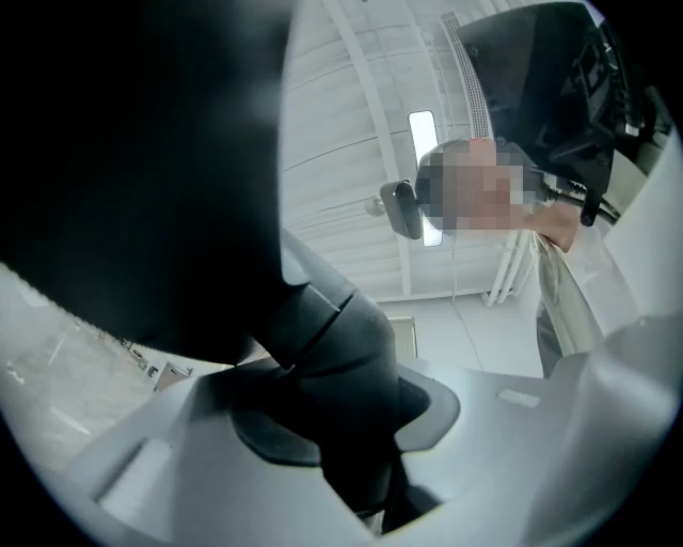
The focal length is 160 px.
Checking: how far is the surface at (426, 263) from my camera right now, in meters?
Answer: 1.843 meters
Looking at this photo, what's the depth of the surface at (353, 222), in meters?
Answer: 1.715 meters
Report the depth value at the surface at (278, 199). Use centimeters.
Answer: 6.4 centimeters
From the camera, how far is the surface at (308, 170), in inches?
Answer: 55.9 inches
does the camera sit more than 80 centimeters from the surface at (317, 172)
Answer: yes
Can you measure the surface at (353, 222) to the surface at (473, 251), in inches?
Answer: 57.7 inches
